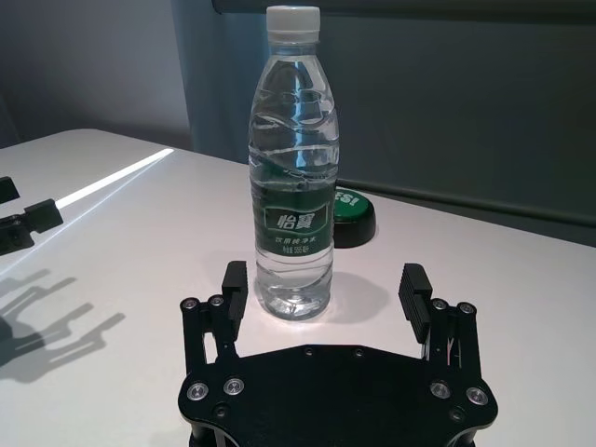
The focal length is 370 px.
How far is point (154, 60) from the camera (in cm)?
63.6
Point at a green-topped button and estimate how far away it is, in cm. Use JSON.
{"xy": [355, 227], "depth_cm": 39.0}
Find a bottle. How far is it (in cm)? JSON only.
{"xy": [292, 130], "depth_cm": 22.7}
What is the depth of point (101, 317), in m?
0.310
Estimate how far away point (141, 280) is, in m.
0.350
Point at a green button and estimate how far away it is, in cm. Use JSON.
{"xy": [350, 204], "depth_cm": 40.2}
